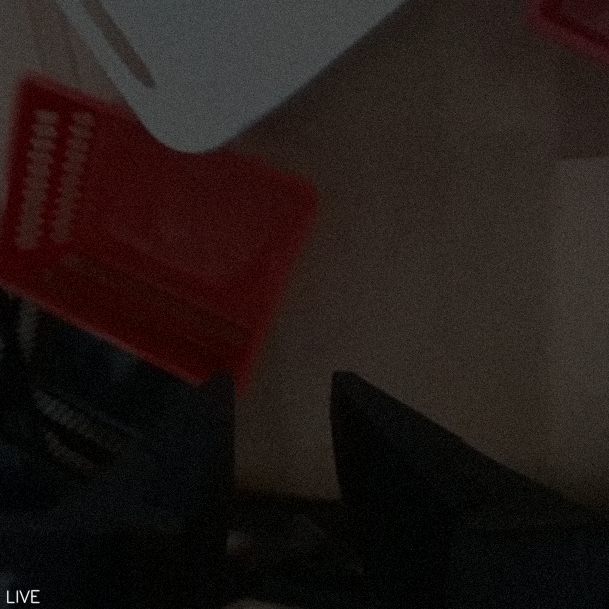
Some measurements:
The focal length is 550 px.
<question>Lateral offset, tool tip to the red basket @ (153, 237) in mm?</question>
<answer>61 left</answer>
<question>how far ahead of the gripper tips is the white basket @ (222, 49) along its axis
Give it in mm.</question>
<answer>208</answer>
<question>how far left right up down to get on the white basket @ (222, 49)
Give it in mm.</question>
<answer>18 left; 79 up</answer>
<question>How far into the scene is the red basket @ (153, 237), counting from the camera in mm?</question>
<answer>326</answer>
